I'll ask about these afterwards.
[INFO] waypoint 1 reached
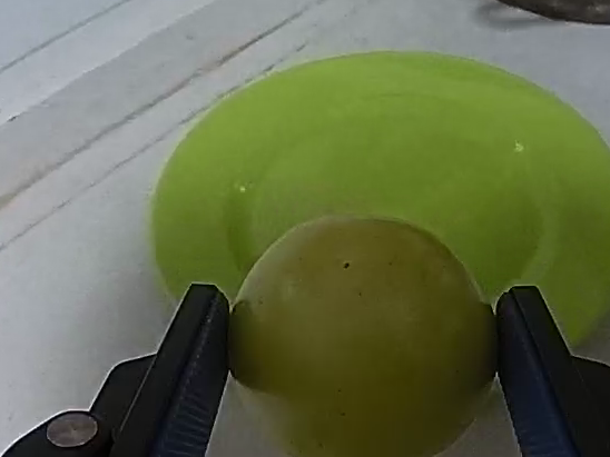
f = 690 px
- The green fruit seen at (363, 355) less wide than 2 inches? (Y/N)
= Y.
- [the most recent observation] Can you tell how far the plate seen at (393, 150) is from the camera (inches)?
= 14.1
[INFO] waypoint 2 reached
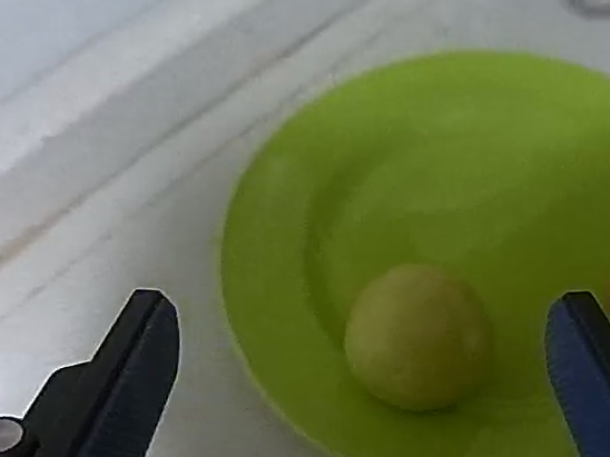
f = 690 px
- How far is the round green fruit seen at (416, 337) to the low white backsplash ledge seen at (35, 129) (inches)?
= 7.6
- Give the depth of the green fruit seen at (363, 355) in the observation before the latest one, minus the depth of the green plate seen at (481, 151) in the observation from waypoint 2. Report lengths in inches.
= -8.6
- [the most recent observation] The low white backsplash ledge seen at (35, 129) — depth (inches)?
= 11.2
